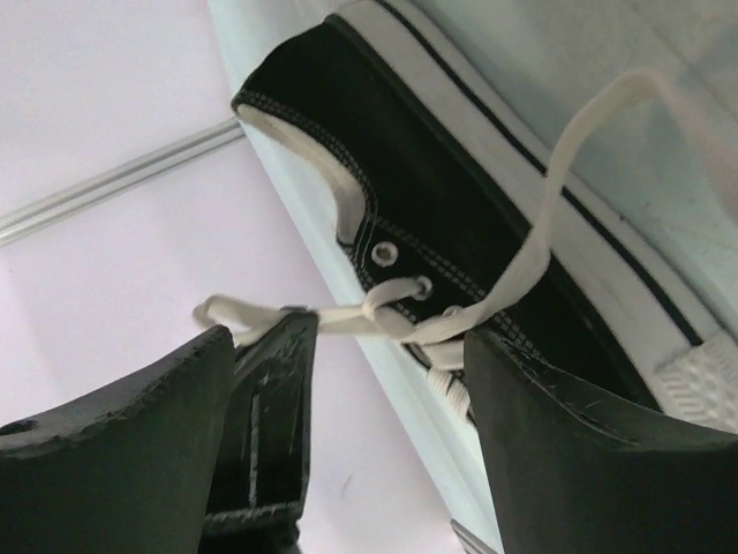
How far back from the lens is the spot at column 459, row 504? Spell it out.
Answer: Sixty-one centimetres
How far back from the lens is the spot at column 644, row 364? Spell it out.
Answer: Twelve centimetres
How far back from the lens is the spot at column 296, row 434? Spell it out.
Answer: Twenty-one centimetres
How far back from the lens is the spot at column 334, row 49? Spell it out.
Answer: Nineteen centimetres
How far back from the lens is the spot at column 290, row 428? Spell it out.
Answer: Twenty-one centimetres
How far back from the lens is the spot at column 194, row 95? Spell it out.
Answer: Seventy-one centimetres
